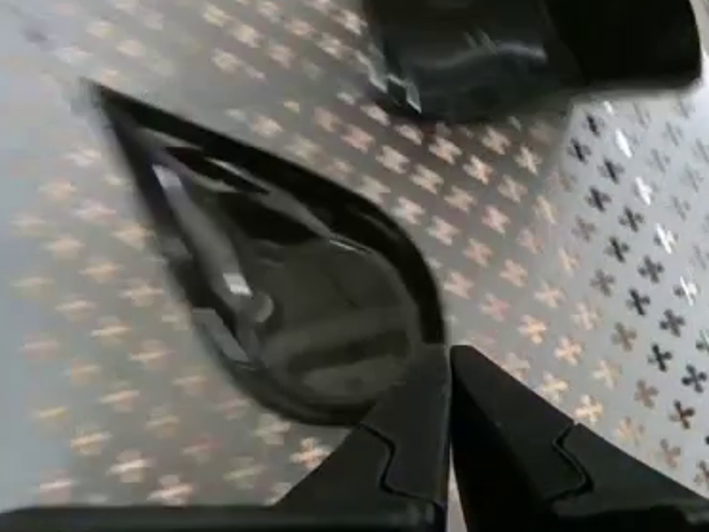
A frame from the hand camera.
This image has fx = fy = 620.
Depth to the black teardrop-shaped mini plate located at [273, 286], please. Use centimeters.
Looks like 15.6 cm.
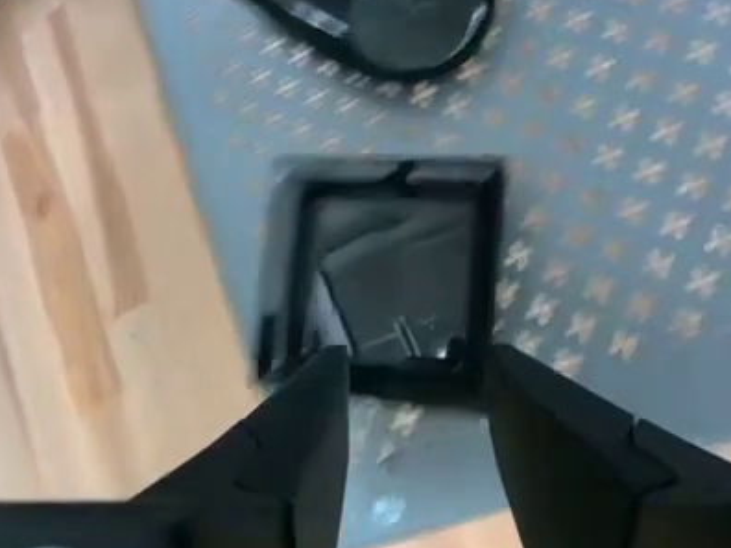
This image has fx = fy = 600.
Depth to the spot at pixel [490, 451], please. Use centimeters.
Looks like 16.8 cm.
